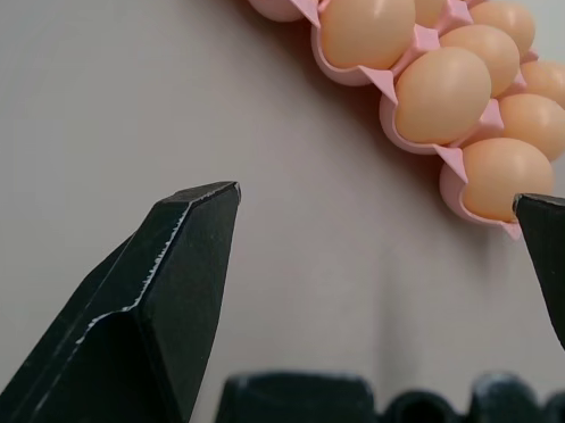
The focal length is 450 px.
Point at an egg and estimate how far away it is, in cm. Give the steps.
Position in the image: (504, 167)
Edge pixels: (467, 179), (553, 179)
Size in the image = 553 - 467 = 86 px
Actual size: about 3.8 cm
Depth = focal length * actual size / size in the image = 450 * 3.8 / 86 = 19.9 cm
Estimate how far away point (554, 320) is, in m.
0.09
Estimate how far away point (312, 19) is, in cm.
18.3
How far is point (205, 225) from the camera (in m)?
0.08
